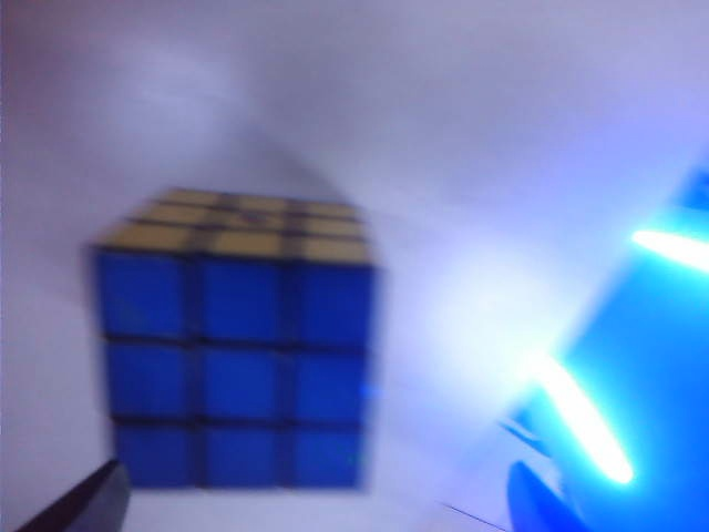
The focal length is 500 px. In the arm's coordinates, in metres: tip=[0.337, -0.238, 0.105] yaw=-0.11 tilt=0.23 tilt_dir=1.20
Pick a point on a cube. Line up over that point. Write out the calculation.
Cube: pixel (235, 298)
Spot straight below the gripper: (318, 410)
Gap right in the image ≈ -0.017 m
Gap up in the image ≈ 0.027 m
Image right, in the arm's axes = (cos(yaw), sin(yaw)) = (cos(-0.11), sin(-0.11)) = (0.994, -0.110)
Image up, in the arm's axes = (-sin(yaw), cos(yaw)) = (0.110, 0.994)
Move = gap right · image right + gap up · image up = -0.017 · (0.994, -0.110) + 0.027 · (0.110, 0.994) = (-0.014, 0.029) m
Goal = tip + move = (0.337, -0.238) + (-0.014, 0.029) = (0.323, -0.209) m
Length of the move = √((-0.014)² + 0.029²) = 0.032 m
Lined up before moving (within 0.02 m)? 0.032 ≥ 0.02, so no
